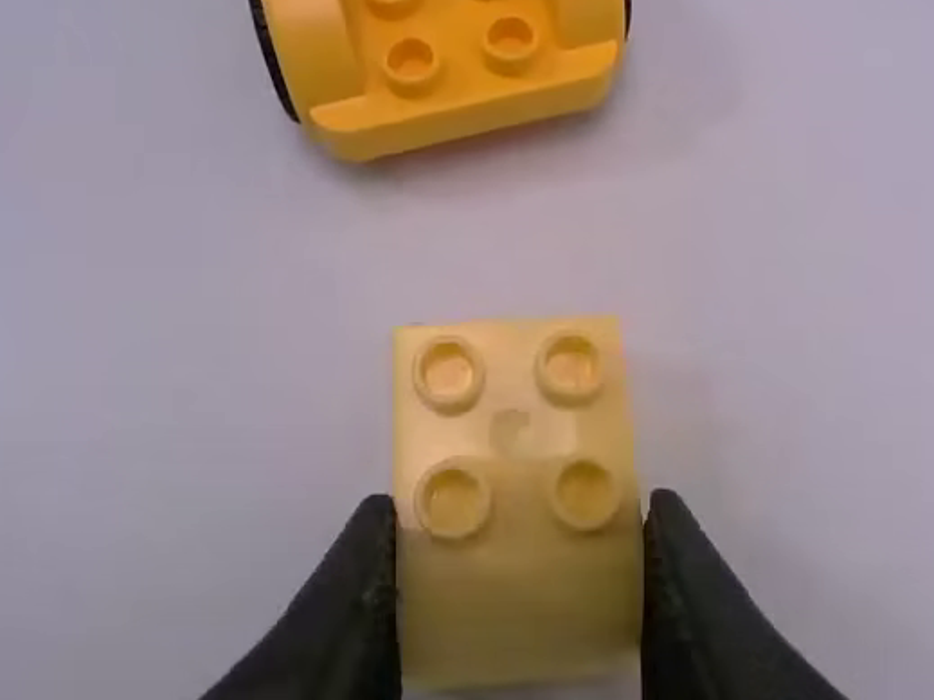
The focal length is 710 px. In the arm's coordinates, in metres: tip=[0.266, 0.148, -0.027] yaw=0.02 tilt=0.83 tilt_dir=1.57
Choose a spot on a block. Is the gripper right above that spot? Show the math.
Block: at (515, 484)
Going straight down, the gripper lands at: (525, 535)
Gap right in the picture ≈ -0.001 m
Gap up in the picture ≈ 0.006 m
Picture right, in the arm's axes = (cos(yaw), sin(yaw)) = (cos(0.02), sin(0.02)) = (1.000, 0.020)
Picture up, in the arm's axes = (-sin(yaw), cos(yaw)) = (-0.020, 1.000)
Move = gap right × picture right + gap up × picture up = -0.001 × (1.000, 0.020) + 0.006 × (-0.020, 1.000) = (-0.001, 0.006) m
Goal = tip + move = (0.266, 0.148) + (-0.001, 0.006) = (0.265, 0.154) m
Length of the move = √((-0.001)² + 0.006²) = 0.006 m
Lined up (within 0.02 m)? 0.006 < 0.02, so yes
